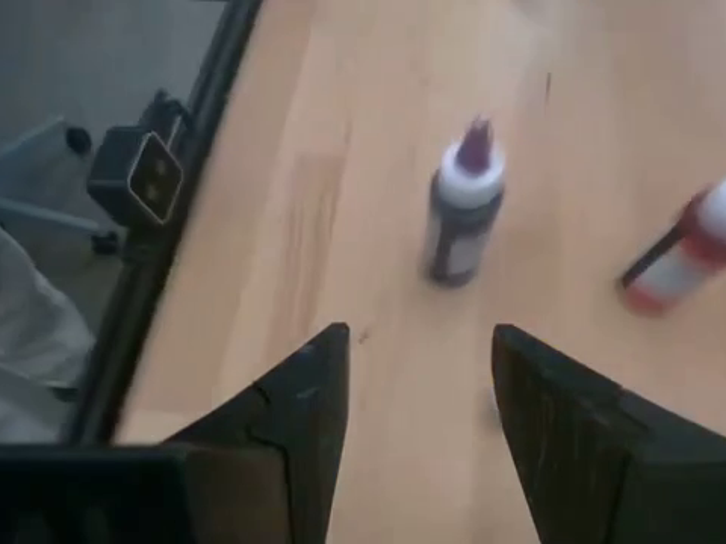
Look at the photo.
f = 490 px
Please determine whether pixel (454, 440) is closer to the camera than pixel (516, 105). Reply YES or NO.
YES.
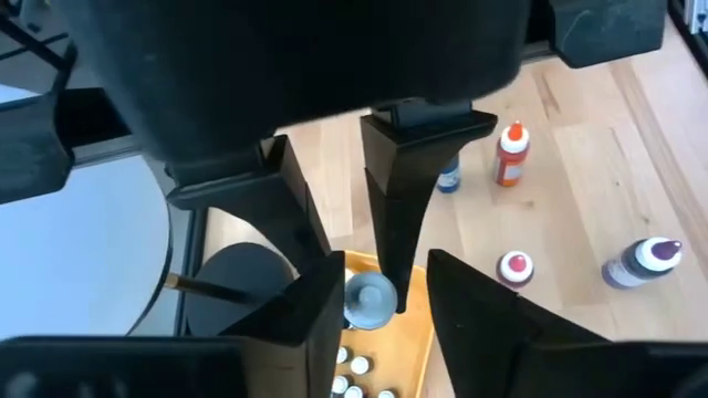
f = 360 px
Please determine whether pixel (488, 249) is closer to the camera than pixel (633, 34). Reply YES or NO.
NO.
